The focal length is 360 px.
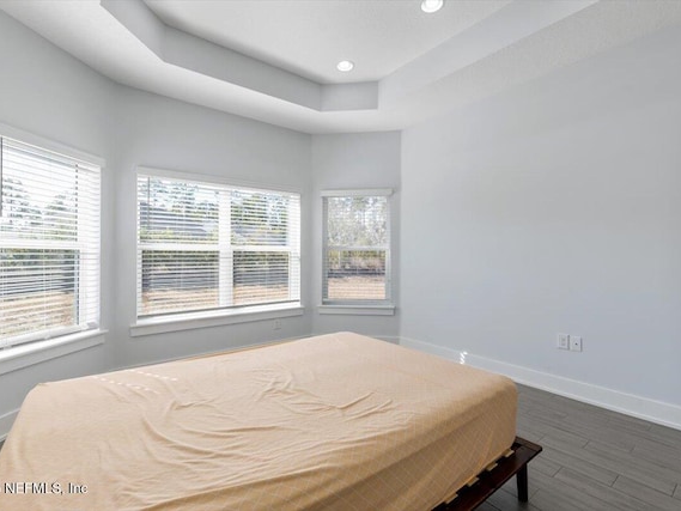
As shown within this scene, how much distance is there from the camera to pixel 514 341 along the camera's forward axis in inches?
127

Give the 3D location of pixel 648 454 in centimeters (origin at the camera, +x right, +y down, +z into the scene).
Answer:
(177, 114, 206)

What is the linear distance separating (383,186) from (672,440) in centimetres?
323

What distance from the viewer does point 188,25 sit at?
2.68 metres

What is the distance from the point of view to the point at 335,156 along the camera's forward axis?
14.2ft

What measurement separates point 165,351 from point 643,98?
4.38 m

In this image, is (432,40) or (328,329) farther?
(328,329)

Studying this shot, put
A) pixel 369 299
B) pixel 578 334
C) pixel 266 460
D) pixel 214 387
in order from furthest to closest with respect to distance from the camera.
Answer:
pixel 369 299 > pixel 578 334 > pixel 214 387 > pixel 266 460

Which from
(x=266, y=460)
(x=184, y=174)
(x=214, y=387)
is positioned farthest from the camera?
(x=184, y=174)

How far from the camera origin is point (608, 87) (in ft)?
8.74

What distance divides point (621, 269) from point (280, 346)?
8.26ft

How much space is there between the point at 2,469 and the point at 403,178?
3.94 m

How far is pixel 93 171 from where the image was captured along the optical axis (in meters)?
2.94

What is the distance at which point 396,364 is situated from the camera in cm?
194

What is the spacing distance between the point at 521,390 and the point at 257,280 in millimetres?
2820

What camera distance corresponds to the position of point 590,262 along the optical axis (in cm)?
278

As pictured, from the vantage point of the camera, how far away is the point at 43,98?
248cm

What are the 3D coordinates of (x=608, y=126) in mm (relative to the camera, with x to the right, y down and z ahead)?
(2005, -968, 2671)

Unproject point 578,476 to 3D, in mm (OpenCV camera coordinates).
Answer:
(1236, 1149, 1853)

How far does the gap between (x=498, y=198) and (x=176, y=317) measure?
10.8 feet

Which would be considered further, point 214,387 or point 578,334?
point 578,334

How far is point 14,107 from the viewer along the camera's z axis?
228 cm

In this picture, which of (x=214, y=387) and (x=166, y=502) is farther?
(x=214, y=387)
